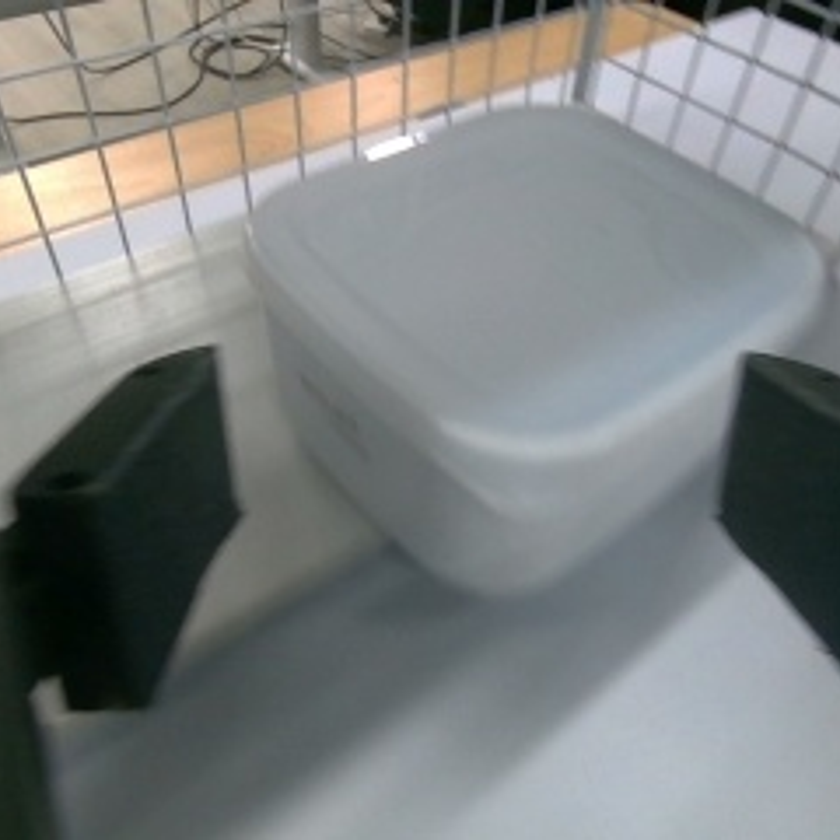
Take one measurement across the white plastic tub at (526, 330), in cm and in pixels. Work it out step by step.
Actual size: about 13.5 cm
Edges: (337, 479), (666, 150)
Size in pixels = sqrt((666 - 337)^2 + (479 - 150)^2) = 465 px
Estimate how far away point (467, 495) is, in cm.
15.5
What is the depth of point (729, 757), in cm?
18.4
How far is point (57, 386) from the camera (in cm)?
23.5
